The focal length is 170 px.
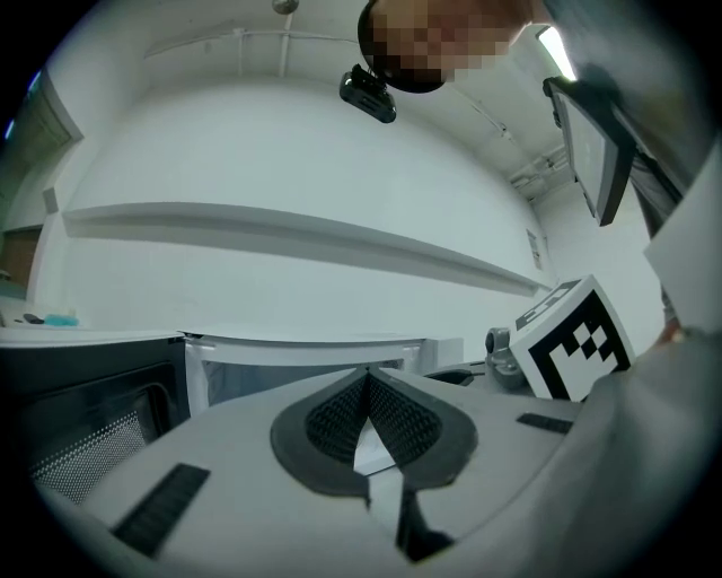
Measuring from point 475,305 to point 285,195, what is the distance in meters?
1.399

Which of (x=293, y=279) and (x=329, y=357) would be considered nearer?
(x=329, y=357)

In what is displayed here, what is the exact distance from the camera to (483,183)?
1344 mm

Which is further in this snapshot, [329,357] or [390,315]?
[390,315]

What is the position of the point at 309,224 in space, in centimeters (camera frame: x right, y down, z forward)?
(-25.0, -30.5, 75.1)

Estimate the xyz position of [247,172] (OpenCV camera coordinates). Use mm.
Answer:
(-533, -541, 606)

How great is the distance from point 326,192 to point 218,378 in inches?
31.50

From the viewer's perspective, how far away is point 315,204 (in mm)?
701

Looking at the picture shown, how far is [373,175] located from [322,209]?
395 millimetres

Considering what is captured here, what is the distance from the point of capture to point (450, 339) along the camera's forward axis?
25.9 cm

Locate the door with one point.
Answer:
[90, 395]

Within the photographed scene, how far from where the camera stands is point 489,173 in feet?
4.875

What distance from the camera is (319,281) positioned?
80.3 centimetres

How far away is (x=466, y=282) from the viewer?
1.155m

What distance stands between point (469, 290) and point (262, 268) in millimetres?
1345

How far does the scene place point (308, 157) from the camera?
0.724m

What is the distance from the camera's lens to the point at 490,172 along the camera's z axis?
1.515 metres

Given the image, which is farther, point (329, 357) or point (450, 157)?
point (450, 157)
